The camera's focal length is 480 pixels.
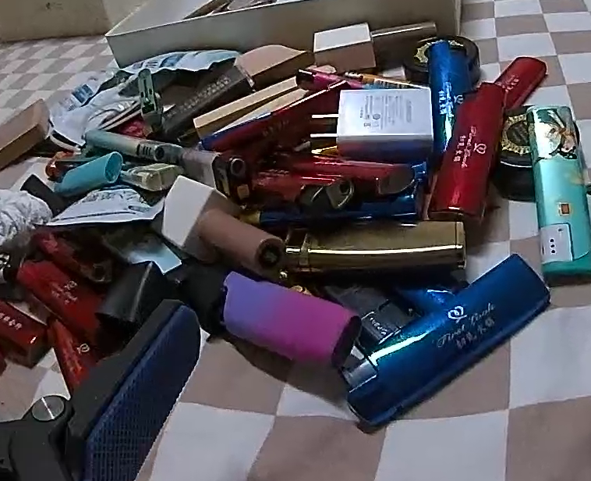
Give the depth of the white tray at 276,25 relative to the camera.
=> In this image, the depth of the white tray at 276,25 is roughly 32.6 centimeters.
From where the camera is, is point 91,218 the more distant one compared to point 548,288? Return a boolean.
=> true
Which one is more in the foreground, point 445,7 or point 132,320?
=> The nearer to the camera, of point 445,7 and point 132,320, is point 132,320.
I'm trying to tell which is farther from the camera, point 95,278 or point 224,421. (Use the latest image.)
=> Of point 95,278 and point 224,421, the more distant from the viewpoint is point 95,278.
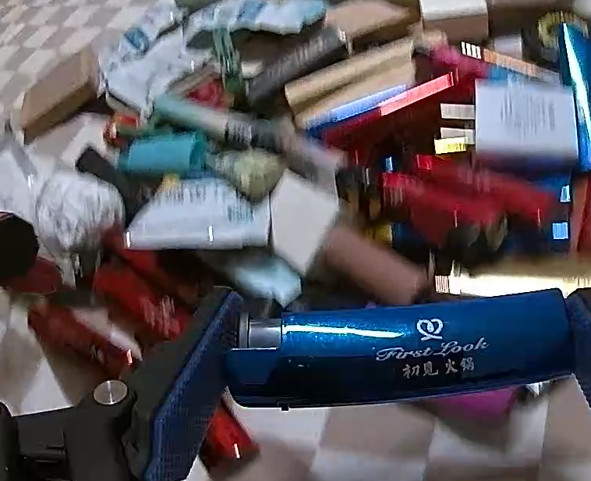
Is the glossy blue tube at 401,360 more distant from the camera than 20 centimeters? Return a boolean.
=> false
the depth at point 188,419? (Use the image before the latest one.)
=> Point 188,419 sits 16.7 centimeters from the camera.
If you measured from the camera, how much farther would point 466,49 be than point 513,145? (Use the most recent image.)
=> Behind point 513,145, at a greater camera distance, sits point 466,49, by 5.1 centimeters.
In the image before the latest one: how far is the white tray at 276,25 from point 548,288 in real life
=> The distance separating point 548,288 and the white tray at 276,25 is roughly 26.6 centimeters.
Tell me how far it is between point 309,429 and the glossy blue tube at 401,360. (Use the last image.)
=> The estimated distance from the glossy blue tube at 401,360 to point 309,429 is 8.5 centimeters.
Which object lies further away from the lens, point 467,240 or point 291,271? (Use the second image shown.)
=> For point 467,240 versus point 291,271, the deeper object is point 291,271.
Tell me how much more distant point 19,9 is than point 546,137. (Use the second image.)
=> Relative to the camera, point 19,9 is deeper than point 546,137 by 32.8 centimeters.
